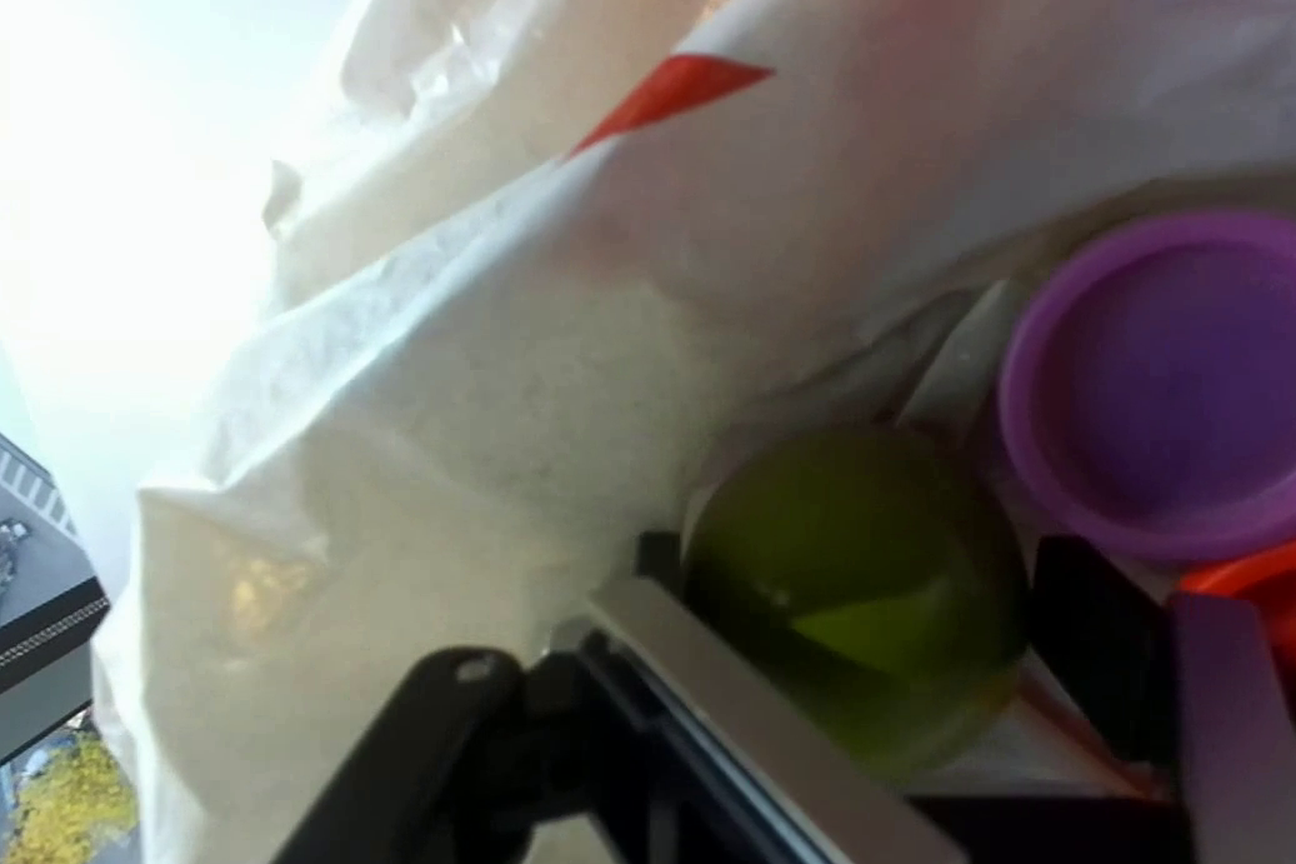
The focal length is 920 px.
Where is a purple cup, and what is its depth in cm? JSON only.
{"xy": [1209, 364], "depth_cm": 13.2}
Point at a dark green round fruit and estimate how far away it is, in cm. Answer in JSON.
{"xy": [854, 560], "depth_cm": 14.0}
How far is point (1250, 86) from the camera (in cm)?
12.5
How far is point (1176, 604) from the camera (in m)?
0.126
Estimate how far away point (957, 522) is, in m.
0.145
